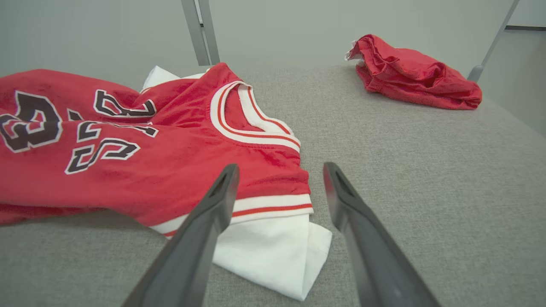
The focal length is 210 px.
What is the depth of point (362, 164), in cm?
20.6
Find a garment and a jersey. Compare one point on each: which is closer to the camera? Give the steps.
Garment: pixel (401, 73), depth ~ 26.7 cm
Jersey: pixel (108, 147), depth ~ 17.3 cm
Compare the depths: 17.3 < 26.7
Closer: jersey
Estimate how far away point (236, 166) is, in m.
0.10
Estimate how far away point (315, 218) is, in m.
0.17
